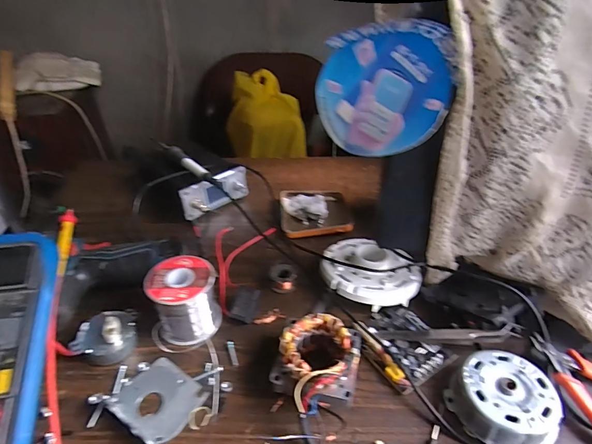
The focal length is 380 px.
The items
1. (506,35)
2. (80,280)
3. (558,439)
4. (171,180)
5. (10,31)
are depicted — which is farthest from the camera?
(10,31)

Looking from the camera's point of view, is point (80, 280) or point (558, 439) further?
point (80, 280)

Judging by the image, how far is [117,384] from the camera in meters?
0.35

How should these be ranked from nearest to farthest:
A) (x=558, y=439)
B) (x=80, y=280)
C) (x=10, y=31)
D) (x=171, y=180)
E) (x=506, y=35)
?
(x=506, y=35)
(x=558, y=439)
(x=80, y=280)
(x=171, y=180)
(x=10, y=31)

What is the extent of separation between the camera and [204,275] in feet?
1.23

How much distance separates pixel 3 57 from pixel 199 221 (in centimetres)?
92.4

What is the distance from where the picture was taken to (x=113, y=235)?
512mm

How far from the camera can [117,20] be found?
122.5cm

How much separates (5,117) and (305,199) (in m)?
0.86

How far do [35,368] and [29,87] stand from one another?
107.4cm

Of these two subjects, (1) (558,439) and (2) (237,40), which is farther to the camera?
(2) (237,40)

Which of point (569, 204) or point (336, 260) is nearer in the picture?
point (569, 204)

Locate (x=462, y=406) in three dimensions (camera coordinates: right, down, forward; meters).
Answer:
(0.148, 0.164, 0.338)

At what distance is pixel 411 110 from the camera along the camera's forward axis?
0.29 meters

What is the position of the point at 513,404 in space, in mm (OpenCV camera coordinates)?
(181, 152, 317)

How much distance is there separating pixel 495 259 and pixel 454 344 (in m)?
0.10

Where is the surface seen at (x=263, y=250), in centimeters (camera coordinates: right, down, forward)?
(-4.4, 3.8, 51.7)

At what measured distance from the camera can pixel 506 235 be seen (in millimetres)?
376

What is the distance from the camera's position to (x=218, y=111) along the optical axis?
126.4 centimetres

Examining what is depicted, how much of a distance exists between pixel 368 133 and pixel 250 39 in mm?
1144

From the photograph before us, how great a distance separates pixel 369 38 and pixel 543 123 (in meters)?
0.15

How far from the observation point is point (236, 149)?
1.08 m

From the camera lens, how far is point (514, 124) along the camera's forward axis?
292 millimetres
